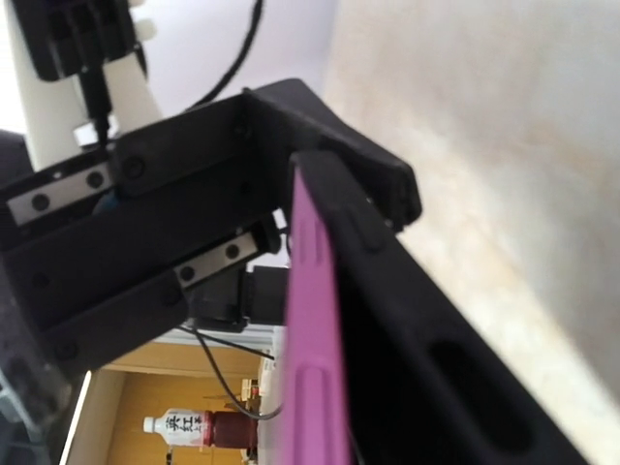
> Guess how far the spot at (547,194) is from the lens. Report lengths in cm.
15.1 centimetres
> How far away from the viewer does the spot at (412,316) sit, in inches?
2.7 inches
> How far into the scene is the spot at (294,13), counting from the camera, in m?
0.560 metres
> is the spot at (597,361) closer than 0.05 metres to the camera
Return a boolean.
false
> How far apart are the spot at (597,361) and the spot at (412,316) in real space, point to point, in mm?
88 millimetres
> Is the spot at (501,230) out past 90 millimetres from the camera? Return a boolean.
true
